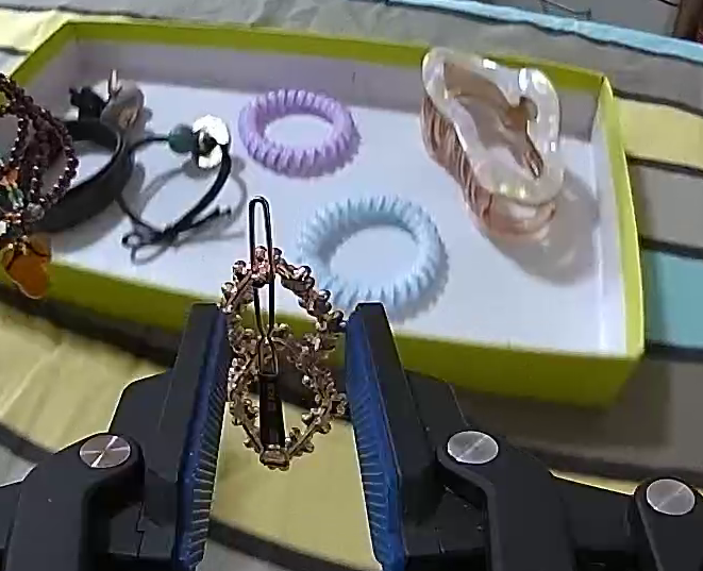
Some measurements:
nearest to cam (the point at (x=68, y=206)|the point at (x=623, y=410))	The point at (x=623, y=410)
the point at (x=43, y=419) camera depth	20 cm
distant one of the point at (x=191, y=546), the point at (x=170, y=318)	The point at (x=170, y=318)
nearer the camera, the point at (x=623, y=536) or the point at (x=64, y=64)	The point at (x=623, y=536)
